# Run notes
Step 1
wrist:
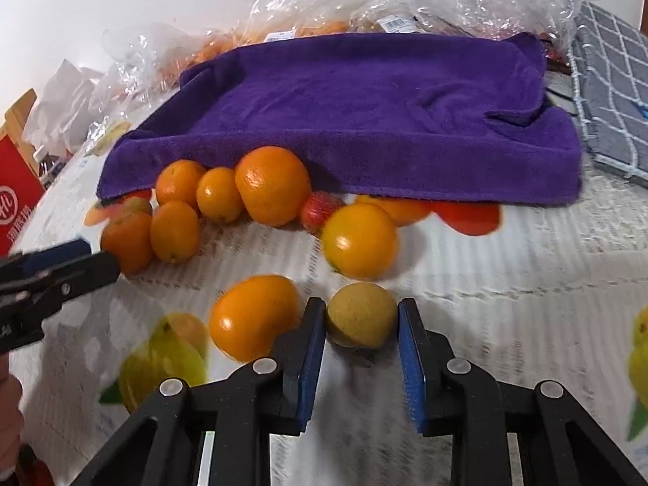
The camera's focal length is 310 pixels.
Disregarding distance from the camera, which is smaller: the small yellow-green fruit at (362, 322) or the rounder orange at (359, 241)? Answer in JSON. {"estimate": "small yellow-green fruit"}
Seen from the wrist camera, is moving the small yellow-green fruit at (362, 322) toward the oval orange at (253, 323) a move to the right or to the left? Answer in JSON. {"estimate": "left"}
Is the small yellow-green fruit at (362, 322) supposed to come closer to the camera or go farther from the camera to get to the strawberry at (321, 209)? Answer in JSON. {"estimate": "farther"}
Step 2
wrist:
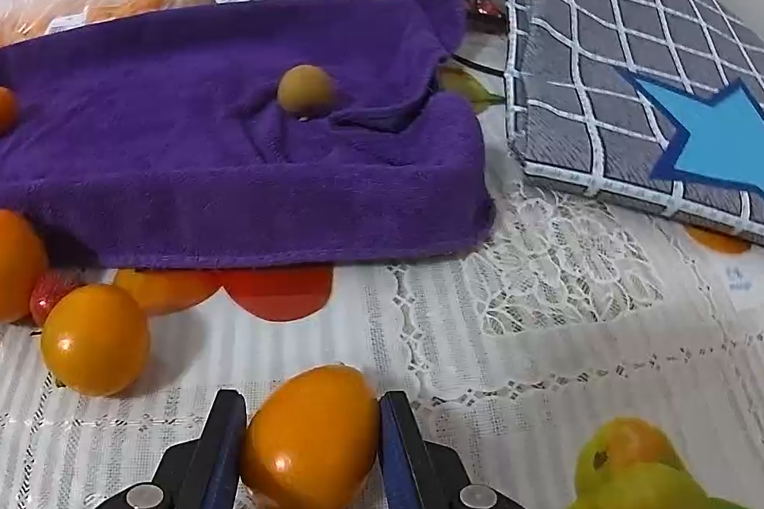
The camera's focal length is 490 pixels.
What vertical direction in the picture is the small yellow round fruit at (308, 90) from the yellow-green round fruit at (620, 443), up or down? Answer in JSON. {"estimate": "up"}
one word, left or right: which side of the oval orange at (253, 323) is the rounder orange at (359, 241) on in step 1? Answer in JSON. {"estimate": "right"}
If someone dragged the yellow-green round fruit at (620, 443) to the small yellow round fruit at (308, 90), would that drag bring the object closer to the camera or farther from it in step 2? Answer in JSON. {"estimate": "farther"}
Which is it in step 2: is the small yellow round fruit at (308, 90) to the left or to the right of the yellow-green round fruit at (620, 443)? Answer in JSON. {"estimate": "left"}
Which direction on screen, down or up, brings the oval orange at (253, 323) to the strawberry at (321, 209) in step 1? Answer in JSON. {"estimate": "up"}
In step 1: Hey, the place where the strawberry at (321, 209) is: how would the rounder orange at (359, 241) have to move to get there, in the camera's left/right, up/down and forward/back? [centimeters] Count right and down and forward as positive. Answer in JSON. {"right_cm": -1.8, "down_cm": -1.4, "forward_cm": 2.2}
